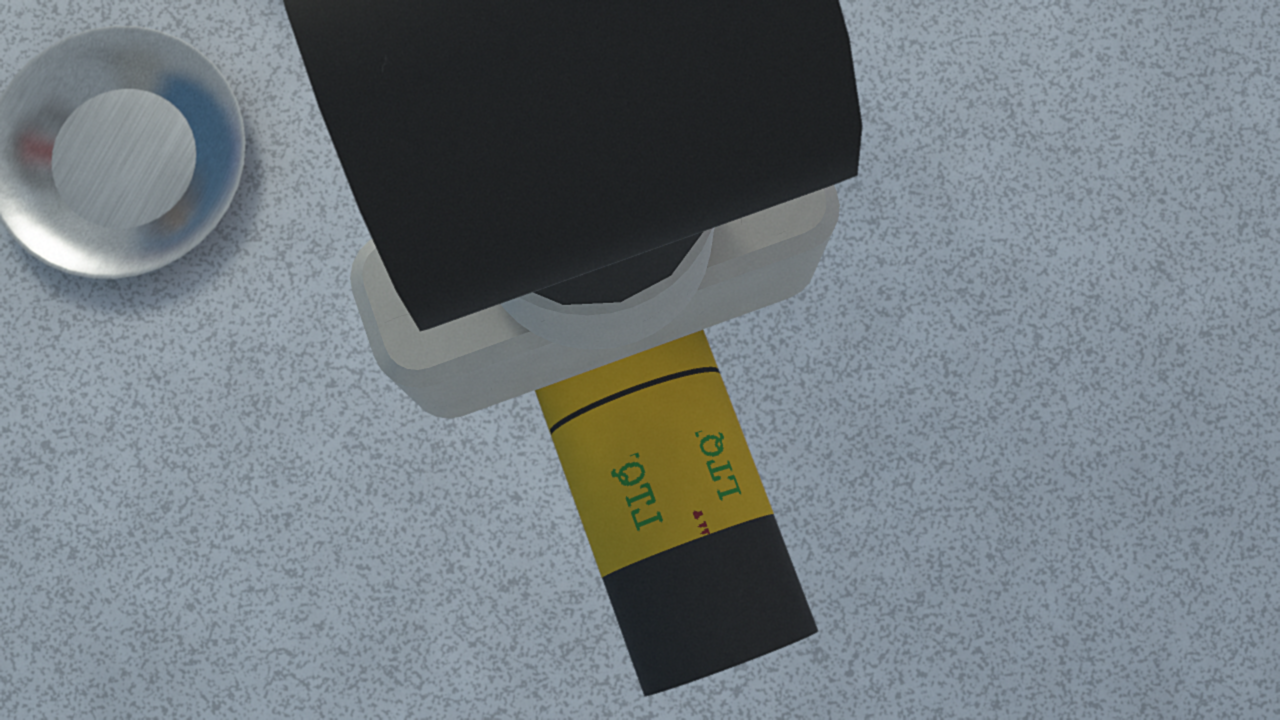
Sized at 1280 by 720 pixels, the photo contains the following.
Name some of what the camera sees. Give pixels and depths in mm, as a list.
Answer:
- plate (117, 152): 850 mm

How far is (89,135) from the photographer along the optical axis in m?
0.852

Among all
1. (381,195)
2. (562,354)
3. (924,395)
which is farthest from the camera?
(924,395)

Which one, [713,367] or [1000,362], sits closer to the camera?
[713,367]

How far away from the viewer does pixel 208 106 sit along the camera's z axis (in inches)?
33.28

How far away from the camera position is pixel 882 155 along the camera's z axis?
84.8cm

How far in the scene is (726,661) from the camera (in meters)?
0.434

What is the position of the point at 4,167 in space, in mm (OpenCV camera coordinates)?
(-371, -112, 838)

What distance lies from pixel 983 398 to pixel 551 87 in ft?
2.124

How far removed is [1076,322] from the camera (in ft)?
2.727

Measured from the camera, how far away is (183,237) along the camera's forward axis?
2.721 feet

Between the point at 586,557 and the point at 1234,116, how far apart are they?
461 mm

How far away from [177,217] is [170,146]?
4.5 cm

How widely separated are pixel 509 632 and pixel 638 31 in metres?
0.630

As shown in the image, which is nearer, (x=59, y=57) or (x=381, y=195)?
(x=381, y=195)

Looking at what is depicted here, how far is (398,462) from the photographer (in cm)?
82.3

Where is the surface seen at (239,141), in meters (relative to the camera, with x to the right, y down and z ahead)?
(-0.233, -0.127, 0.835)

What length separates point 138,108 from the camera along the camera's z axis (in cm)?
85.4
